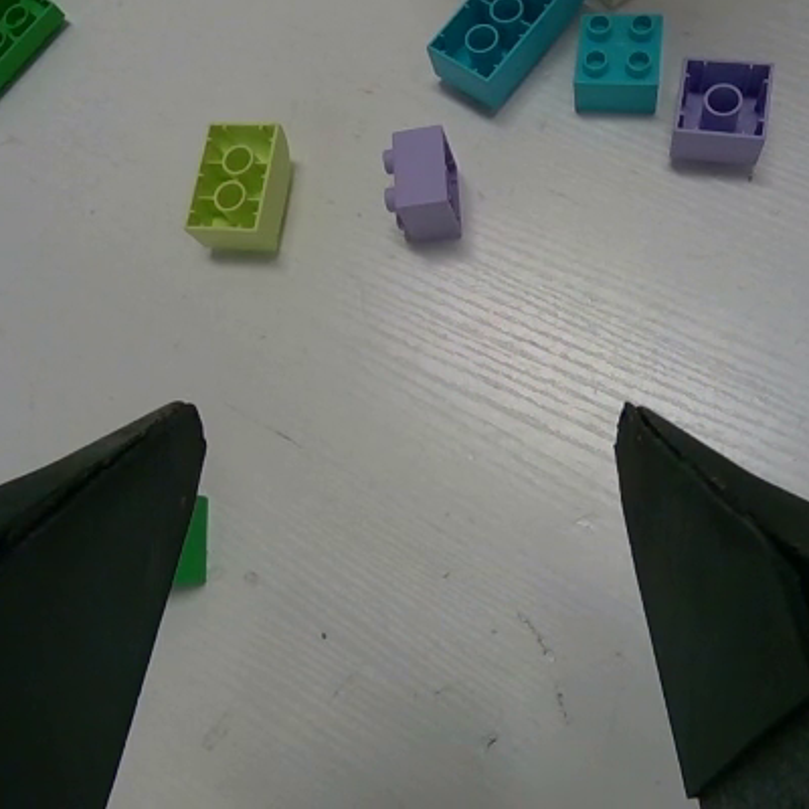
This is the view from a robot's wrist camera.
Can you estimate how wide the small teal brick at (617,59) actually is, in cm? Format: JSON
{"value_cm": 3.1}
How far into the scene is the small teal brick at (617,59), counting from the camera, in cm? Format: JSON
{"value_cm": 30.0}
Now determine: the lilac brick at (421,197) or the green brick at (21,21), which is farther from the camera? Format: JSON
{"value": "green brick"}
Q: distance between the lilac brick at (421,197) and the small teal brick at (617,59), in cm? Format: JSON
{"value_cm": 9.4}
